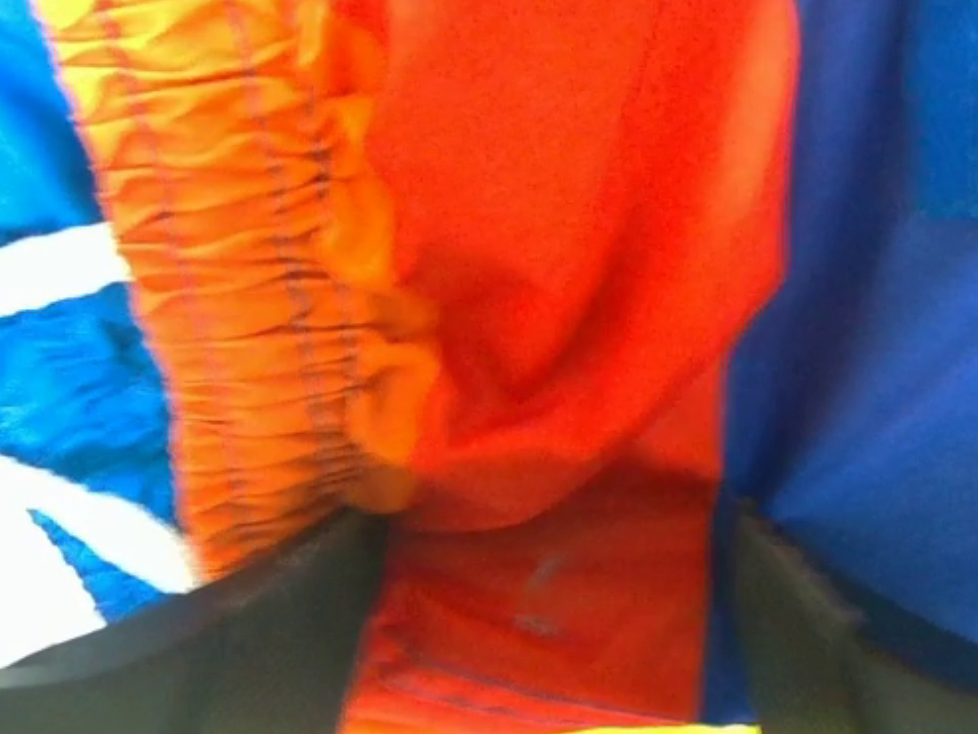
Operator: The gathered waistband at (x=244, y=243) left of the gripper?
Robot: Yes
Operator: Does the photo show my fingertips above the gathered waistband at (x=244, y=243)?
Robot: No
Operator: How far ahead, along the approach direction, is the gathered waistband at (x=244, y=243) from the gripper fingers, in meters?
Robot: 0.009 meters
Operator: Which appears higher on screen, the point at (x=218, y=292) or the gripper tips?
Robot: The point at (x=218, y=292)
